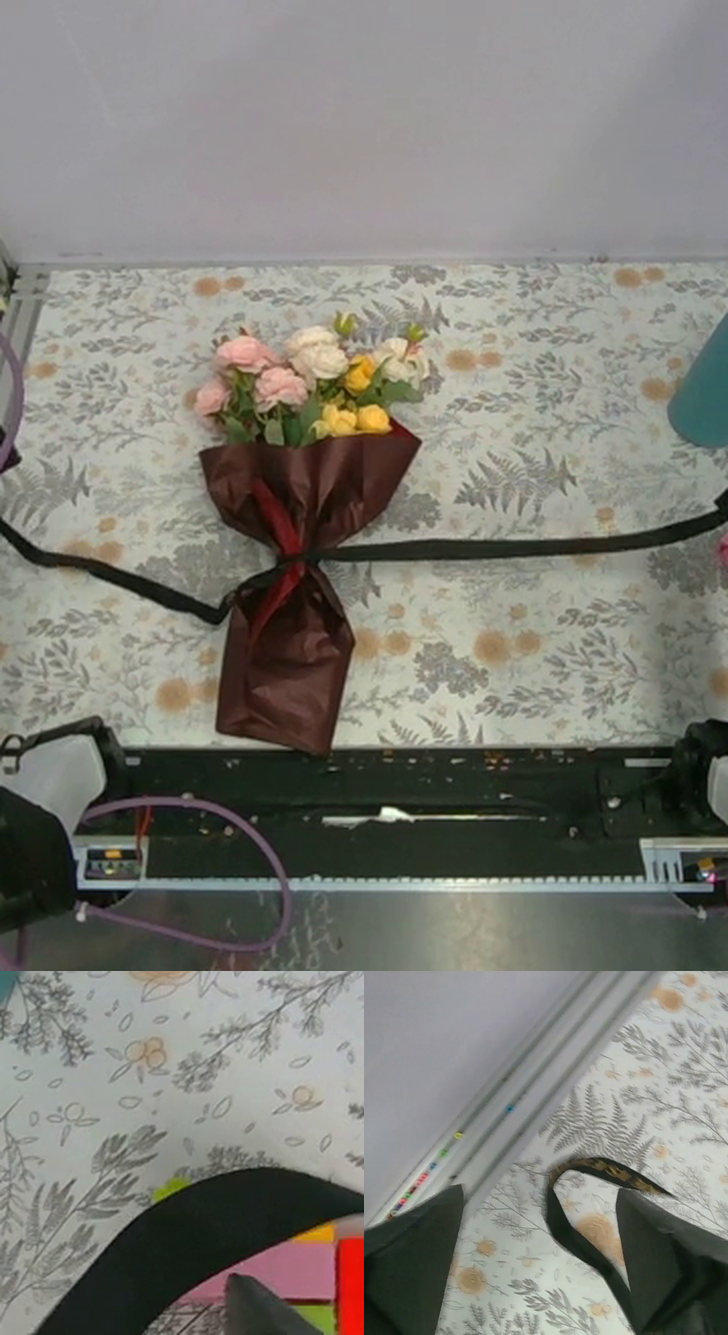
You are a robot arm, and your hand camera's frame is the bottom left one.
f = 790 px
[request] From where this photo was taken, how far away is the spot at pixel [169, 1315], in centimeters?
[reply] Close to 30.8 centimeters.
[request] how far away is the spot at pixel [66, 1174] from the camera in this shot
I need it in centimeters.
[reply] About 32.8 centimeters.
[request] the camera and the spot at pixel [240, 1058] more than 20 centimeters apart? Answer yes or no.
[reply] Yes
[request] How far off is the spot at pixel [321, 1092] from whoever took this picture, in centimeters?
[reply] Depth: 32.4 centimeters.
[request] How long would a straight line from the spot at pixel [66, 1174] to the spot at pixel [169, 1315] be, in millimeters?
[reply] My estimate is 73 millimeters.
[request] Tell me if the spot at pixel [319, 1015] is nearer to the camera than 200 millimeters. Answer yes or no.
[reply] No
